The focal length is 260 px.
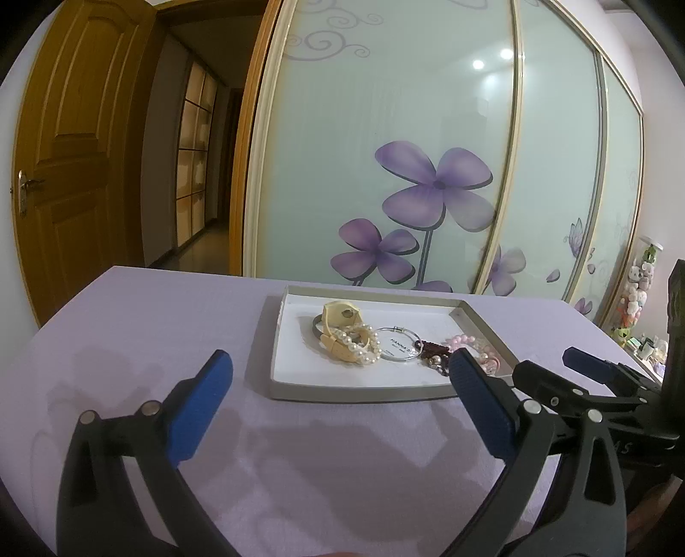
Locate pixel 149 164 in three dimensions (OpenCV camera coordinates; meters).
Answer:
(-1.440, -0.862, 1.439)

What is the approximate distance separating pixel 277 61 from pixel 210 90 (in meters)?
2.800

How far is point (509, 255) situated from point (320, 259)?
766 mm

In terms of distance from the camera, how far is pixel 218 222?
343.4 cm

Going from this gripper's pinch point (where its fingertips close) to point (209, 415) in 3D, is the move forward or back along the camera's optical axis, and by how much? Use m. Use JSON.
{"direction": "back", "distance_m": 0.051}

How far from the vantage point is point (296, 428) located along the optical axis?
195 millimetres

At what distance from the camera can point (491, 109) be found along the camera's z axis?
64.1 cm

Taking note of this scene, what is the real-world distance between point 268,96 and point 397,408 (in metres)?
0.740

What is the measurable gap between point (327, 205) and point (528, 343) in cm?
60.9

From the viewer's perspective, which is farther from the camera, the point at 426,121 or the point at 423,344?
the point at 426,121

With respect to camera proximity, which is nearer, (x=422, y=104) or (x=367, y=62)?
(x=367, y=62)

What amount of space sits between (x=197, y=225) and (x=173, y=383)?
10.483 feet

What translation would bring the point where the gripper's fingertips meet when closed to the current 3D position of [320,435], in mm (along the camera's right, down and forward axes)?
(-18, 96, 60)

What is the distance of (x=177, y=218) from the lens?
2.191 metres

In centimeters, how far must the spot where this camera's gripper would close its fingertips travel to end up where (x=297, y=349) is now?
17.3

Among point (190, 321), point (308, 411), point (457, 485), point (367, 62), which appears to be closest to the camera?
point (457, 485)

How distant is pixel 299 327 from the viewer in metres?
0.330

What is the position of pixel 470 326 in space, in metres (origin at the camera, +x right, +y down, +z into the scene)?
(0.205, 0.075, 0.377)

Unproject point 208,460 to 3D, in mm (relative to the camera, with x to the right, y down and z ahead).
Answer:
(-101, 138, 145)

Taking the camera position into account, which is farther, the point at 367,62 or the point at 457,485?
the point at 367,62

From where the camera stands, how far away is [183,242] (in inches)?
97.31

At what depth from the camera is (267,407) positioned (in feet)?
0.687

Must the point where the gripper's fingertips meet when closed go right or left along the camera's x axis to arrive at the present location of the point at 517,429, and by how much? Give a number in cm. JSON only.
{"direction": "right", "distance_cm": 5.4}

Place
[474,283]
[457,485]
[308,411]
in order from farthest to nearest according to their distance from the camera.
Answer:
[474,283], [308,411], [457,485]

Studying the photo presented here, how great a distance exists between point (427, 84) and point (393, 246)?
534 millimetres

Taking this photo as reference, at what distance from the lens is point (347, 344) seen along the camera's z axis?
0.881 ft

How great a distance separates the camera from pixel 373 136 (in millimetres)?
658
